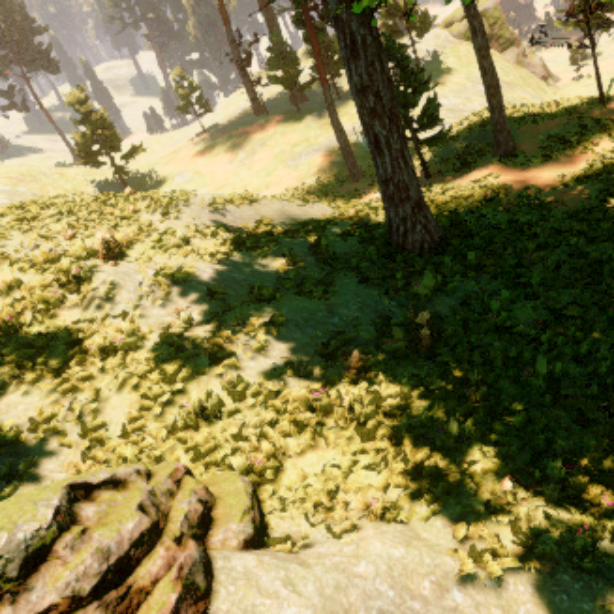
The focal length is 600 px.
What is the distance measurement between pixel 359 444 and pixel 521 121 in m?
20.3

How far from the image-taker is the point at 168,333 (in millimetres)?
11201

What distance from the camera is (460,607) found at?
654 cm

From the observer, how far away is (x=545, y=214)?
14.9m

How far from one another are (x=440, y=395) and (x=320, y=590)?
159 inches

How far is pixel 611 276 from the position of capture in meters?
12.2

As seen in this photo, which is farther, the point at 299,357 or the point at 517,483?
the point at 299,357

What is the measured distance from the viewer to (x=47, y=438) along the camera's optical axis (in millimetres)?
9465

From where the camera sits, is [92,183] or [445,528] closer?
[445,528]

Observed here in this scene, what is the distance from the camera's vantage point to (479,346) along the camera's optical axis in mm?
10864

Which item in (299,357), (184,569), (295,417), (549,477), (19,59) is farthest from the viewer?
(19,59)

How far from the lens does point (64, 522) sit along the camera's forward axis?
18.8 feet

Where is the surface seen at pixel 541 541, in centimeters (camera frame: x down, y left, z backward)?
(274, -276, -698)

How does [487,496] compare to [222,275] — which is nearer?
[487,496]

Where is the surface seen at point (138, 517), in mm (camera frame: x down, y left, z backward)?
(2076, 1656, -6111)

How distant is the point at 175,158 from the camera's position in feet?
169

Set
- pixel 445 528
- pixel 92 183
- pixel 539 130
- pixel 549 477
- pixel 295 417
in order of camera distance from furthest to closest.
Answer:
pixel 92 183, pixel 539 130, pixel 295 417, pixel 549 477, pixel 445 528

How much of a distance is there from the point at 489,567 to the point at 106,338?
741cm

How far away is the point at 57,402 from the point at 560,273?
10.1 m

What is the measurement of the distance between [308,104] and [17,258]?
3963 cm

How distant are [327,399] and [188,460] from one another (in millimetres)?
2236

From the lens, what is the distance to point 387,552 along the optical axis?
22.2 feet

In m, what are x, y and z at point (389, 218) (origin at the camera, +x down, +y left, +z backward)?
(-2.14, -2.02, -14.35)
